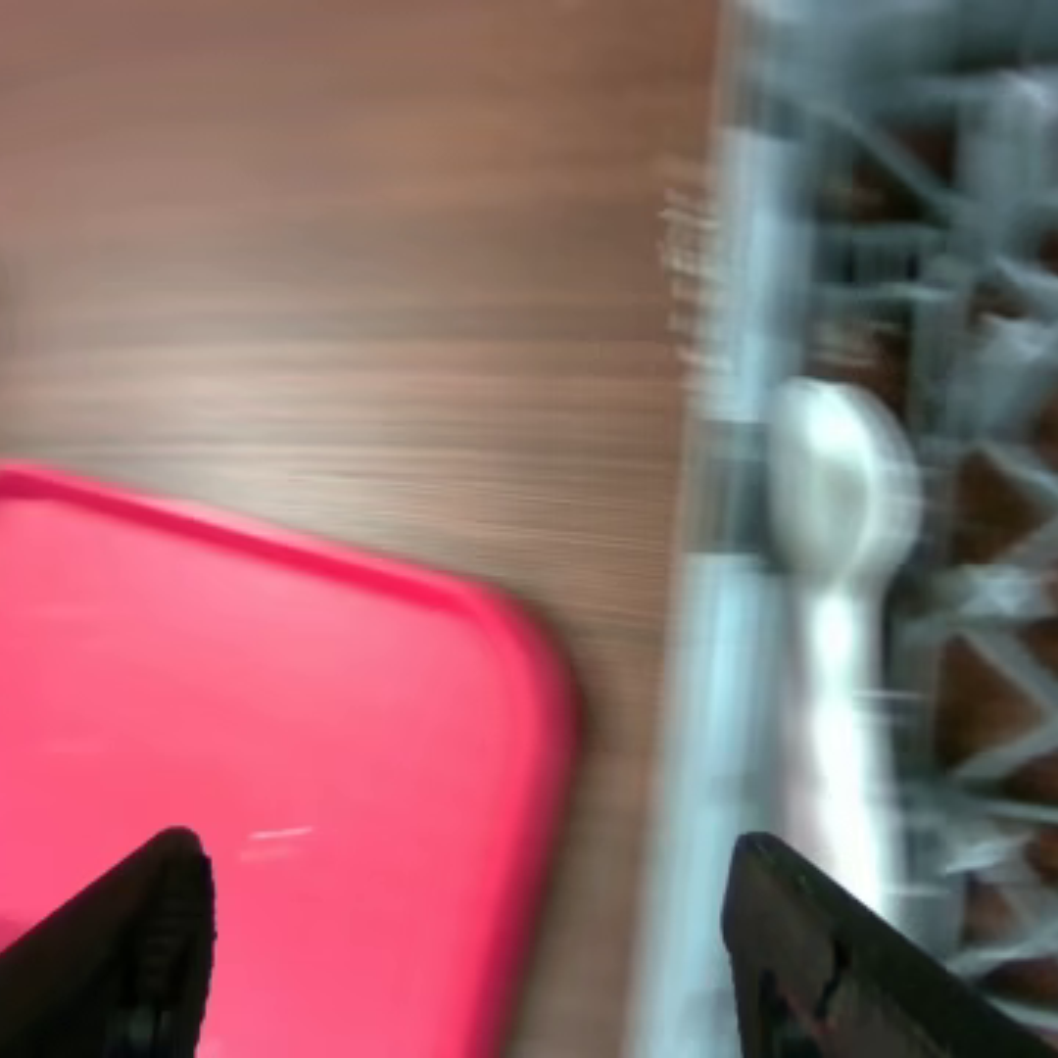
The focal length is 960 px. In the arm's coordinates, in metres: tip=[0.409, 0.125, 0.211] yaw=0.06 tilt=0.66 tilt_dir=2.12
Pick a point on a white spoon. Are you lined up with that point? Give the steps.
White spoon: at (844, 480)
Where the gripper would land, going straight down: (711, 736)
Offset right in the image ≈ 0.042 m
Offset up in the image ≈ 0.069 m
Image right, in the arm's axes = (cos(yaw), sin(yaw)) = (cos(0.06), sin(0.06)) = (0.998, 0.060)
Image up, in the arm's axes = (-sin(yaw), cos(yaw)) = (-0.060, 0.998)
Move = offset right × image right + offset up × image up = 0.042 × (0.998, 0.060) + 0.069 × (-0.060, 0.998) = (0.038, 0.071) m
New position = tip + move = (0.409, 0.125) + (0.038, 0.071) = (0.447, 0.196) m
Distance to move = √(0.038² + 0.071²) = 0.081 m
Lined up (within 0.02 m)? 0.081 ≥ 0.02, so no
